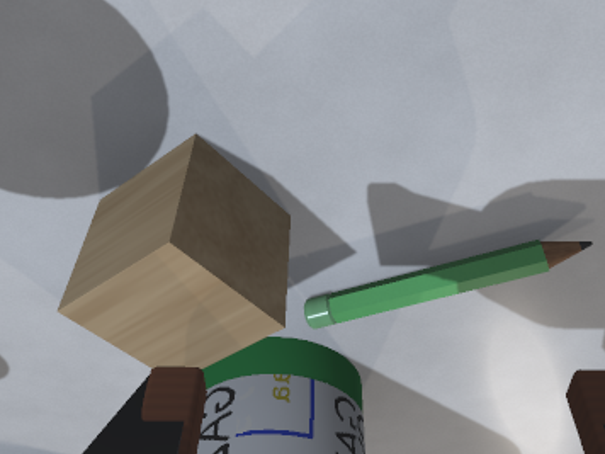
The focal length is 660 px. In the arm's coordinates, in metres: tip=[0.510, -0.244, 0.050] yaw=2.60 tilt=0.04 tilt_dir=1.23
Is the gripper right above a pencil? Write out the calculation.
Pencil: pixel (439, 281)
Going straight down, the gripper lands at: (362, 104)
Error right in the image ~ 0.027 m
Error up in the image ~ -0.062 m
Image right, in the arm's axes = (cos(yaw), sin(yaw)) = (cos(2.60), sin(2.60)) = (-0.857, 0.516)
Image up, in the arm's axes = (-sin(yaw), cos(yaw)) = (-0.516, -0.857)
Move = error right * image right + error up * image up = 0.027 * (-0.857, 0.516) + (-0.062) * (-0.516, -0.857) = (0.009, 0.067) m
New position = tip + move = (0.510, -0.244) + (0.009, 0.067) = (0.519, -0.177) m
Distance to move = sqrt(0.009**2 + 0.067**2) = 0.068 m
Lined up (within 0.02 m)? 0.068 >= 0.02, so no
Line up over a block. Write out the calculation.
Block: pixel (182, 262)
Going straight down, the gripper lands at: (362, 104)
Error right in the image ~ -0.043 m
Error up in the image ~ -0.016 m
Image right, in the arm's axes = (cos(yaw), sin(yaw)) = (cos(2.60), sin(2.60)) = (-0.857, 0.516)
Image up, in the arm's axes = (-sin(yaw), cos(yaw)) = (-0.516, -0.857)
Move = error right * image right + error up * image up = -0.043 * (-0.857, 0.516) + (-0.016) * (-0.516, -0.857) = (0.045, -0.008) m
New position = tip + move = (0.510, -0.244) + (0.045, -0.008) = (0.555, -0.252) m
Distance to move = sqrt(0.045**2 + (-0.008)**2) = 0.046 m
Already lined up (within 0.02 m)? 0.046 >= 0.02, so no
